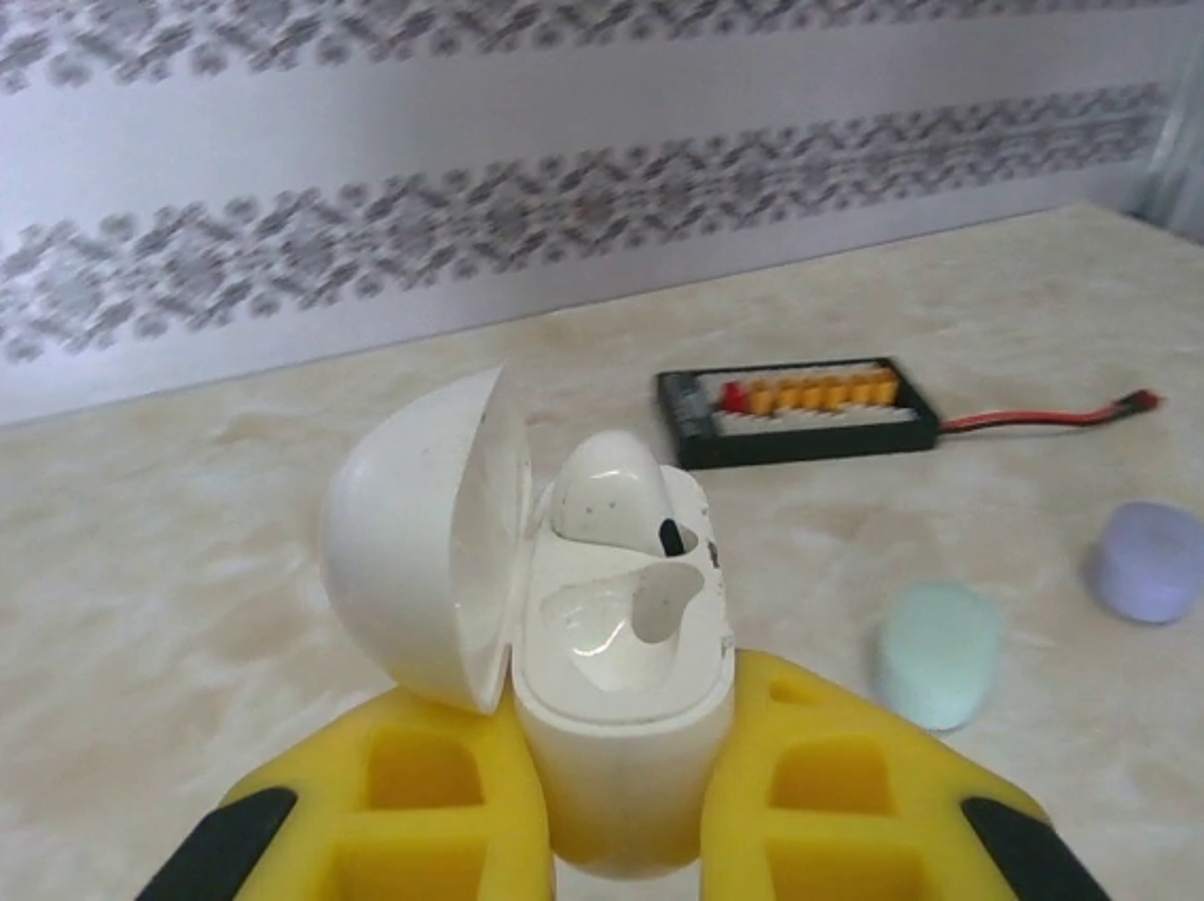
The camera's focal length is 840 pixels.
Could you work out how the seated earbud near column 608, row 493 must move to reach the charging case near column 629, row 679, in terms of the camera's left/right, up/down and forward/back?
right: 0.1 inches / down: 0.6 inches / back: 0.6 inches

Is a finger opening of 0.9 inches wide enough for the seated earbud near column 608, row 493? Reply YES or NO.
YES

